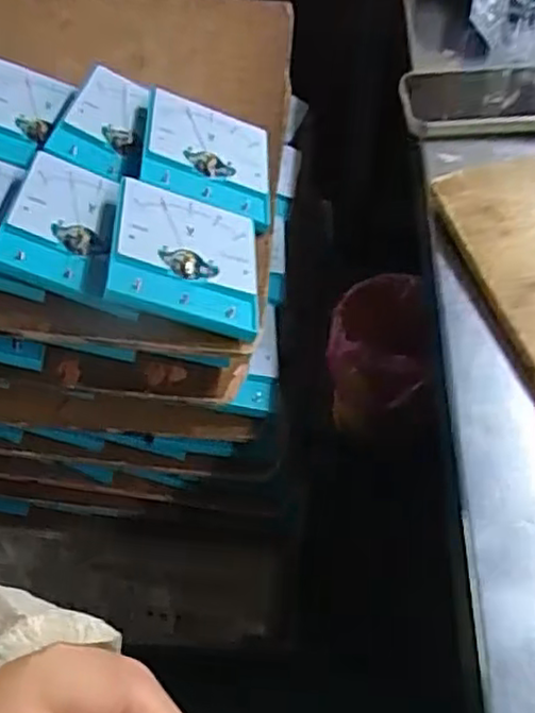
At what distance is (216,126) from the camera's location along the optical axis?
564 mm

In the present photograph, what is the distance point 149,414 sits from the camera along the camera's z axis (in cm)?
51.0

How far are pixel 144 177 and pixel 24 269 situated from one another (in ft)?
0.35

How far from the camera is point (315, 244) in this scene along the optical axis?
97.3 cm

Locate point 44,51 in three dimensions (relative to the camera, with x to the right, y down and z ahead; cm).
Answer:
(-22.0, -28.6, 71.9)

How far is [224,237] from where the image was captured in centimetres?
48.8

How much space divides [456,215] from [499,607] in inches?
9.62

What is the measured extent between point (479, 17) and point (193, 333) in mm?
363

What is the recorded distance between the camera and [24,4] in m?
0.73

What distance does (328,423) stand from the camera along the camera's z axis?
44.35 inches

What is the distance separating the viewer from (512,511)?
31.3 centimetres

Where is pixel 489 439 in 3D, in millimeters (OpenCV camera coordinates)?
(103, 42, 340)

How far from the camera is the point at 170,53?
0.69 m

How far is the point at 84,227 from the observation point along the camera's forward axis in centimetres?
47.1

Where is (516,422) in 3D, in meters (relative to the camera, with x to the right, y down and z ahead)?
(0.118, 0.035, 0.349)
